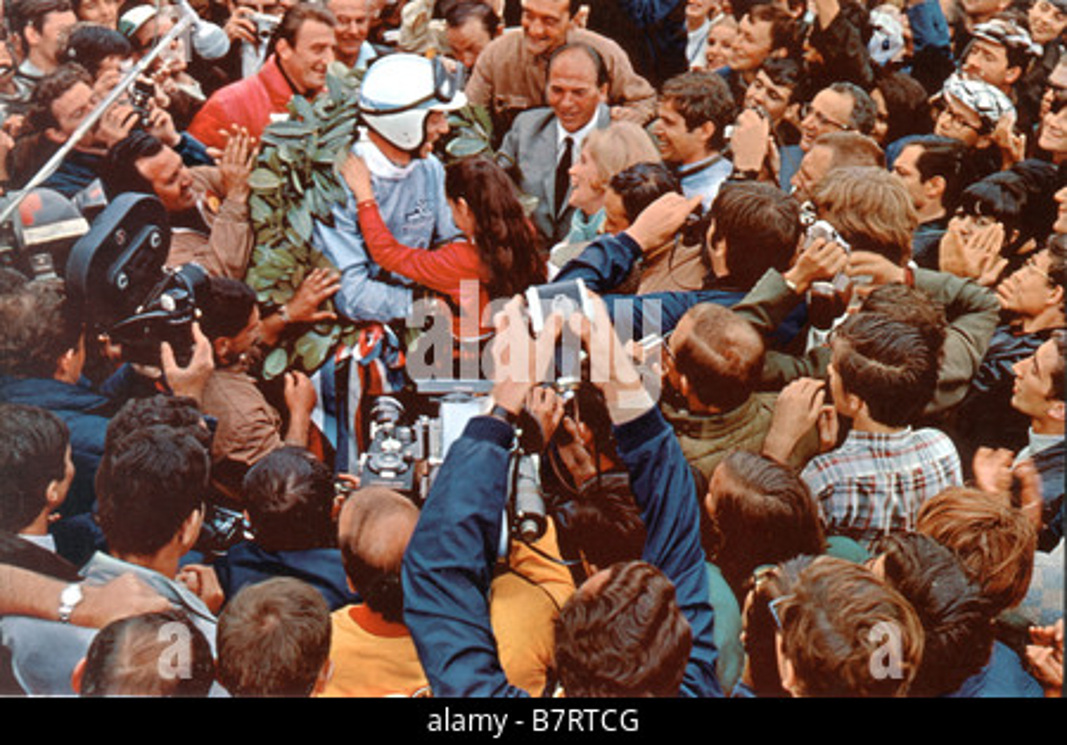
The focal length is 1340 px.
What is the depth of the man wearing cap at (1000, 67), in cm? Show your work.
Edge pixels: (1019, 25), (1019, 124)
Physical size ≈ 30.0 cm
Apparent size = 124 − 25 = 99 px
Depth = focal length × physical size / apparent size = 1340 × 30.0 / 99 = 406.1 cm
